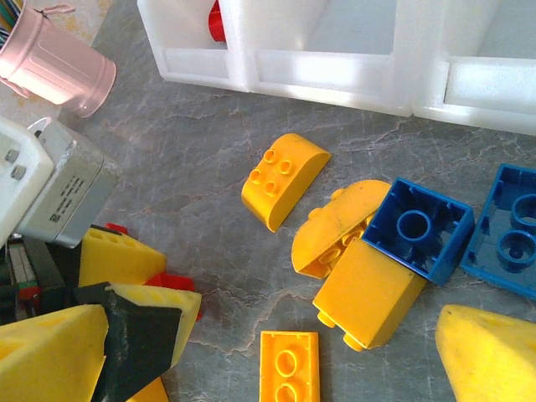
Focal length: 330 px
(1) A curtain drawn across the picture starting from the left side would cover which first, the flat yellow brick at pixel (289, 364) or the blue brick at pixel (417, 228)?
Solution: The flat yellow brick.
(2) Should someone push the blue brick at pixel (417, 228) leftward, as the camera sees it, to bring it within the gripper's reach?
Solution: Yes.
